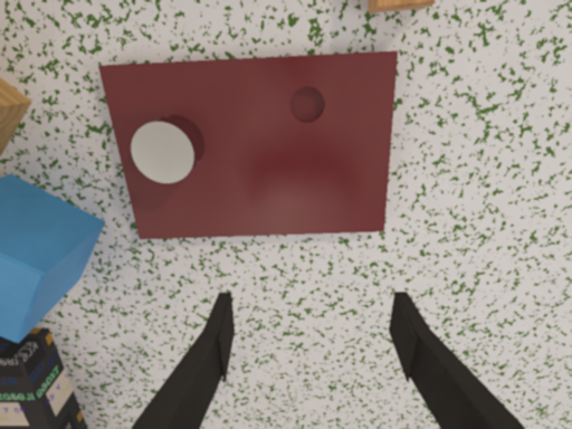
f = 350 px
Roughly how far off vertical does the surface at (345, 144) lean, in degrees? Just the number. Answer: 90
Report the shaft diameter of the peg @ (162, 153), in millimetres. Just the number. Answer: 30
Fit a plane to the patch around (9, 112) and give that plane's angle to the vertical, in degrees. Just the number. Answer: 0
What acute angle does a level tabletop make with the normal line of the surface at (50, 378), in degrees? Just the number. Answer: 0
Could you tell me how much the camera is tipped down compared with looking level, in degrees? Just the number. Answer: 66
